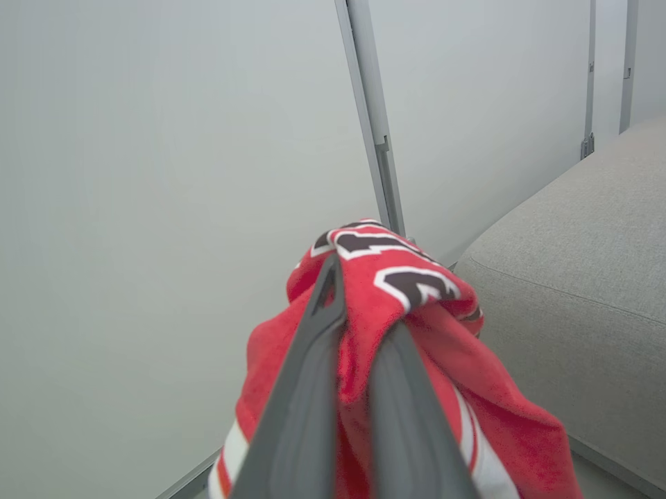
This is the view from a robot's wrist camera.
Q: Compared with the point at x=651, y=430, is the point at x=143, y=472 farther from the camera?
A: yes
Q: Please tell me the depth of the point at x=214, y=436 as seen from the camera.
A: 64.6 centimeters
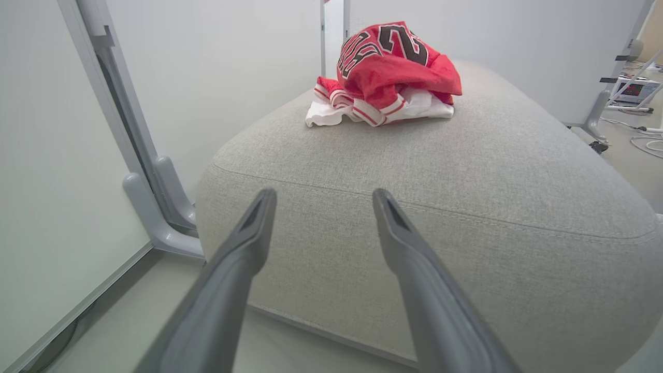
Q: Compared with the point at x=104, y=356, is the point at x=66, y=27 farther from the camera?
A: no
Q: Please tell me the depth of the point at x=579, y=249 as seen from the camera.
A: 20.5 centimeters
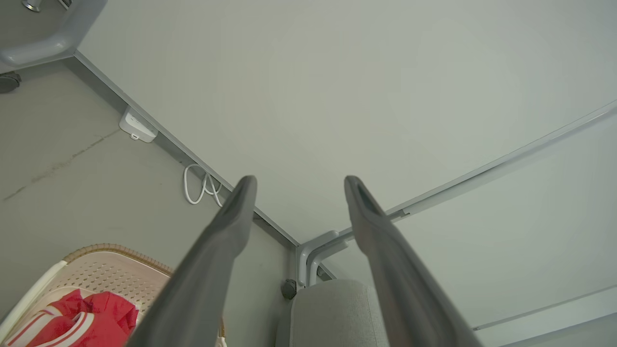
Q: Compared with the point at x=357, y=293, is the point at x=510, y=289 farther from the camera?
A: yes
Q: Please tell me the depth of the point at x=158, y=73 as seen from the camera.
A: 57.7 centimeters
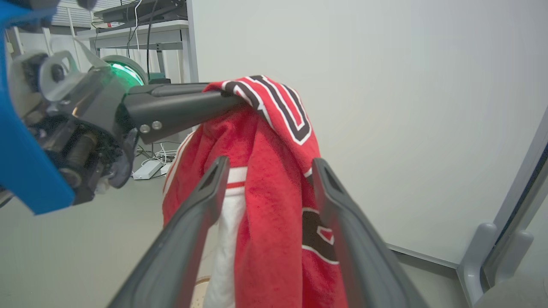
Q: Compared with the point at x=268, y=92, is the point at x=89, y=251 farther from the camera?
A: yes
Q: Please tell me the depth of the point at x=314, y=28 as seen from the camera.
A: 55.3 centimeters
